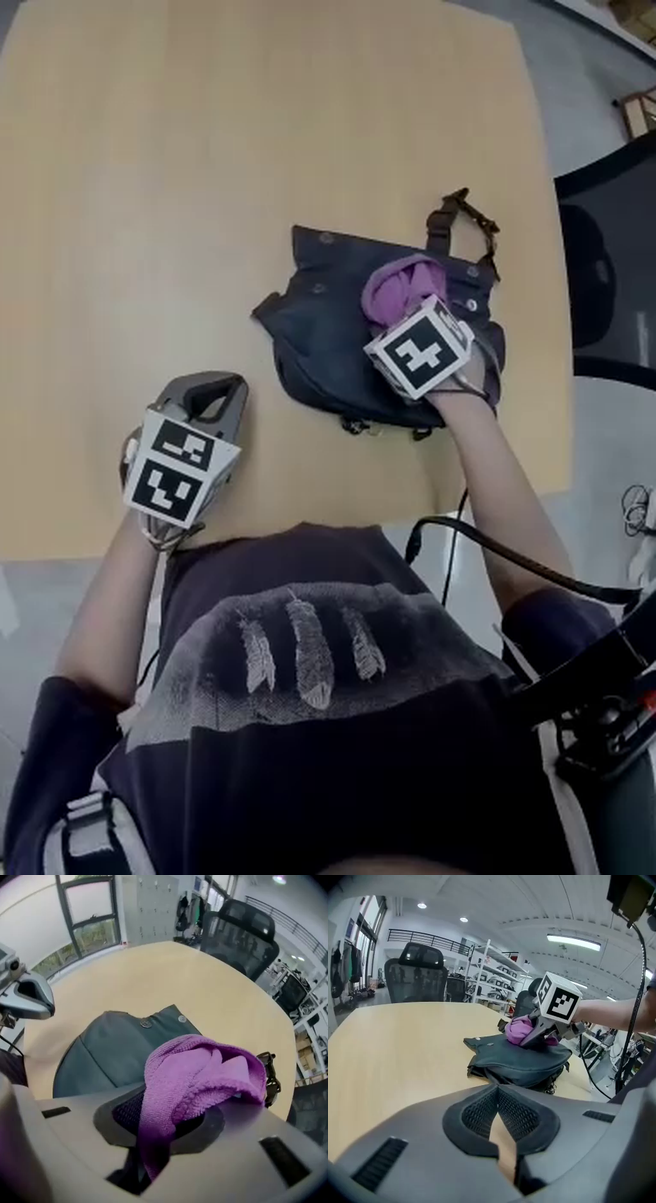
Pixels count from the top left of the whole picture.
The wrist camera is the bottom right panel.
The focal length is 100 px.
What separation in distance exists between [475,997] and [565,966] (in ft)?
12.70

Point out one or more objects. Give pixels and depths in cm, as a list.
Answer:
- backpack (516, 1064): 17.8 cm

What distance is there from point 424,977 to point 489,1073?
0.84 metres

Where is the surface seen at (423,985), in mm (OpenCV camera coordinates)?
(-535, -411, 605)

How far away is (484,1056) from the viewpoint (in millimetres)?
205

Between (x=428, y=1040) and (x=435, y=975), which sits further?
(x=435, y=975)

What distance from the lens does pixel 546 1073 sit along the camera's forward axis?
0.17 m

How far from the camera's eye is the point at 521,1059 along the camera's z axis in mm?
193

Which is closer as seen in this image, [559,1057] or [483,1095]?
[483,1095]

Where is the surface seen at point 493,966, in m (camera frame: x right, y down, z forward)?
(0.025, -1.789, 2.044)

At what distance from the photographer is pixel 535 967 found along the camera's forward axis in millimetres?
3684

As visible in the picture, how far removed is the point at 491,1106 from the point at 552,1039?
24.9cm

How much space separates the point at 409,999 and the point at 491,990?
2.79m

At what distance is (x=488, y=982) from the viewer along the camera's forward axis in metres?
2.45

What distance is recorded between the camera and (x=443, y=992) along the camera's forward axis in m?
0.78

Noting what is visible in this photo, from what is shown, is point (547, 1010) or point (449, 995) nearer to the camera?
point (547, 1010)

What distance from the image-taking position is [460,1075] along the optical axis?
201 mm

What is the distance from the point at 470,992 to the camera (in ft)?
7.68
